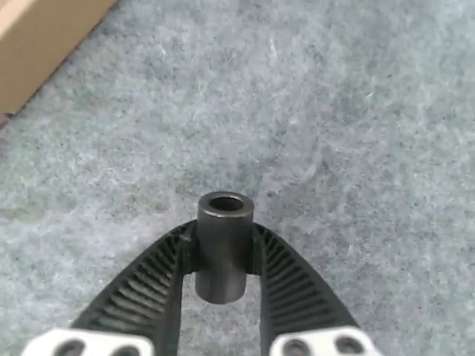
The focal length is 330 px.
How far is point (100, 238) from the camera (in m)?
0.143
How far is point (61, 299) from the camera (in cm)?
14.2
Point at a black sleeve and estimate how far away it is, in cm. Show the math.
Pixel: (223, 261)
Edges: (222, 303), (225, 191)
Size in the image = sqrt((225 - 222)^2 + (303 - 191)^2) = 112 px
True size ≈ 4.1 cm
Distance from the camera = focal length * true size / size in the image = 330 * 4.1 / 112 = 12.1 cm
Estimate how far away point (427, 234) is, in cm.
15.4
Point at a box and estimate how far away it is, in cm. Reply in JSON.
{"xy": [33, 38], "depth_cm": 11.4}
